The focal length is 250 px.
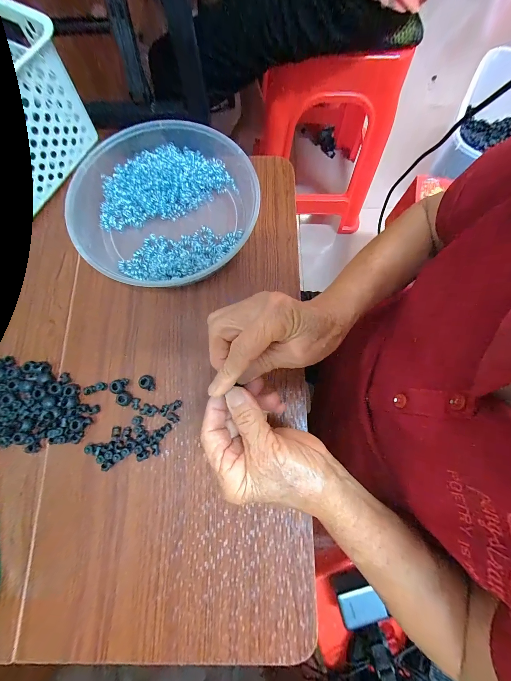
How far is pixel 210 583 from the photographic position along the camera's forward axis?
252 mm

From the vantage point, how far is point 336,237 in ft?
3.210

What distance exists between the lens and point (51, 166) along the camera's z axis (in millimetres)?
338

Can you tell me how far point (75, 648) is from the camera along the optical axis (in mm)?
236

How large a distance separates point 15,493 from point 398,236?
506 millimetres

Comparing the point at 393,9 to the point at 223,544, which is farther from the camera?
the point at 393,9

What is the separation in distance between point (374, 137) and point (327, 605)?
46.87 inches

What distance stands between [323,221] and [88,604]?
1.057 meters

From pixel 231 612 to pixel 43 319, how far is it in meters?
0.390

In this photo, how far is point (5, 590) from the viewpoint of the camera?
26.0 cm

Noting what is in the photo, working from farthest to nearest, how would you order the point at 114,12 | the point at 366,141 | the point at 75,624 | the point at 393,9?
1. the point at 366,141
2. the point at 393,9
3. the point at 114,12
4. the point at 75,624

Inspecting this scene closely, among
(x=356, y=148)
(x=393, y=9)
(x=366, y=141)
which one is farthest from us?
(x=356, y=148)

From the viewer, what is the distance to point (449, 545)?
0.181m

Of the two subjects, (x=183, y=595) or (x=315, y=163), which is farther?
(x=315, y=163)

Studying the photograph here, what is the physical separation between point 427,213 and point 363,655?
26.52 inches

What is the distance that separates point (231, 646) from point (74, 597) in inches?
6.32

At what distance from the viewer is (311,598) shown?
246 millimetres

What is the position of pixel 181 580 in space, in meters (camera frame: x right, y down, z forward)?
(-0.074, 0.241, 0.252)

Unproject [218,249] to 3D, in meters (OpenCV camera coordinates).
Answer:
(-0.046, -0.114, 0.315)

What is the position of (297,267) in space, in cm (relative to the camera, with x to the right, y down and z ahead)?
(5.4, -9.4, 32.5)

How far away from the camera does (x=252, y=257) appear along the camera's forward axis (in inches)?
13.11

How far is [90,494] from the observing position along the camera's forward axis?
0.278 metres
